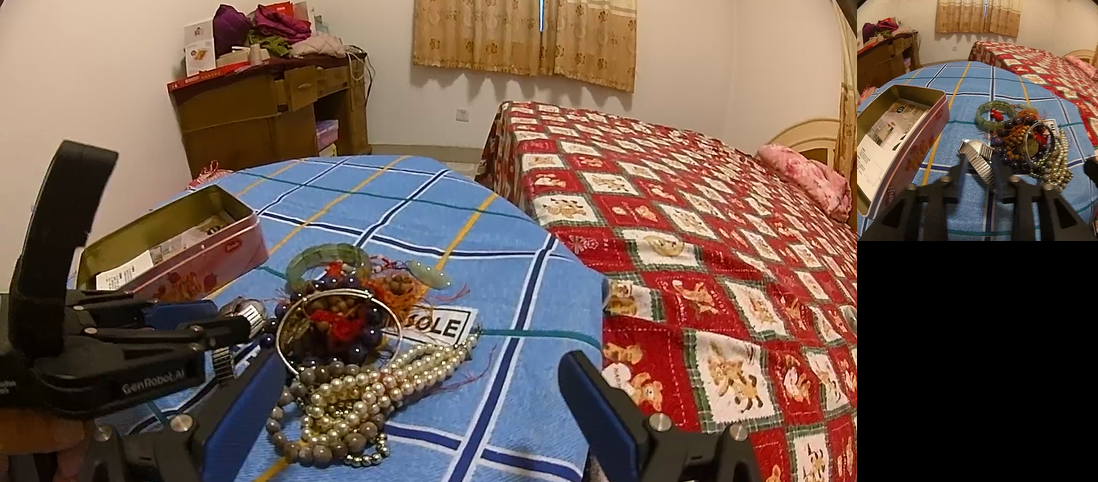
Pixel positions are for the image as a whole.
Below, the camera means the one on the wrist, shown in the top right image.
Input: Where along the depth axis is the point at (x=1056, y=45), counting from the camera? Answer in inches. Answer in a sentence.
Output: By my estimate, the point at (x=1056, y=45) is 63.6 inches from the camera.
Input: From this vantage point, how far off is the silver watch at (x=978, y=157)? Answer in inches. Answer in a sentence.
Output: From where the picture was taken, the silver watch at (x=978, y=157) is about 4.7 inches away.
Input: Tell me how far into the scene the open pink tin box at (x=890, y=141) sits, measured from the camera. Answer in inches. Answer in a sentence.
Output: The scene depth at the open pink tin box at (x=890, y=141) is 5.6 inches.
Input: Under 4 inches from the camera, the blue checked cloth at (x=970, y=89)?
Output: no
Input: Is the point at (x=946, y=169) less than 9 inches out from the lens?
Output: yes
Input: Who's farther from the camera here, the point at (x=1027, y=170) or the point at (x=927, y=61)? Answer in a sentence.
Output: When the point at (x=1027, y=170) and the point at (x=927, y=61) are compared by camera distance, the farther is the point at (x=927, y=61).
